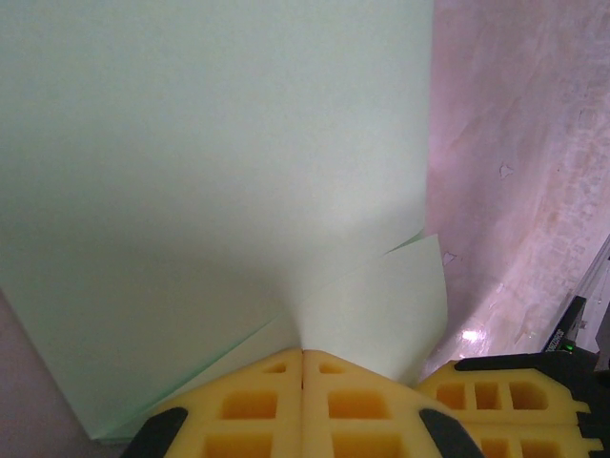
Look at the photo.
<question>What's the distance to the point at (408, 96) from the camera position? In centimetres, please.</question>
<answer>about 9.9 cm</answer>
<question>Please identify which of the point at (328, 157) and the point at (579, 160) is nearest the camera.</question>
<answer>the point at (328, 157)</answer>
<question>Estimate the distance from the camera to the point at (583, 232). In centimetres, please.</question>
<answer>about 34.8 cm</answer>
<question>Which object, the point at (328, 320) or the point at (498, 35), has more distance to the camera?</question>
<answer>the point at (498, 35)</answer>
<question>Where along the depth axis is the point at (177, 212), counting from the camera? In centimetres, please.</question>
<answer>about 6.2 cm</answer>
